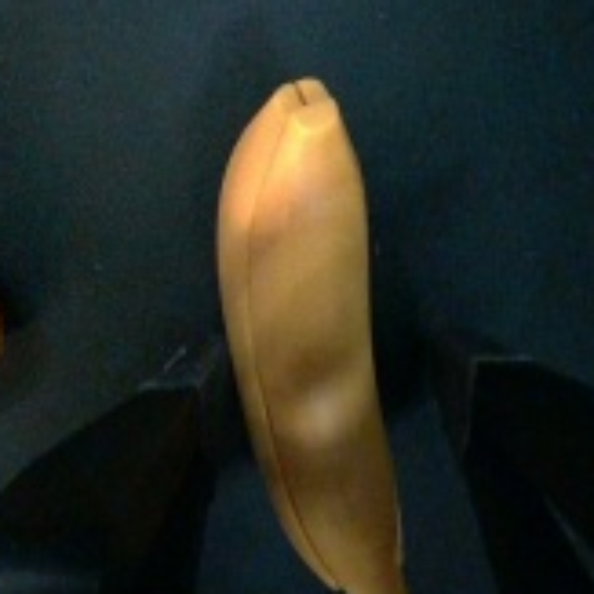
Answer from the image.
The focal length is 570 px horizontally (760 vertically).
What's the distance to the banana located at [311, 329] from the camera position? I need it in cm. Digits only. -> 11.9
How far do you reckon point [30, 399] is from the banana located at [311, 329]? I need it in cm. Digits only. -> 7.3
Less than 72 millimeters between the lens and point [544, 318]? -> no
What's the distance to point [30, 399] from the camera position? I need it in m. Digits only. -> 0.141
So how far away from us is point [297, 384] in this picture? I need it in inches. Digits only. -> 4.8
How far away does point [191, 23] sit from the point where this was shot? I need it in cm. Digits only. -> 13.6
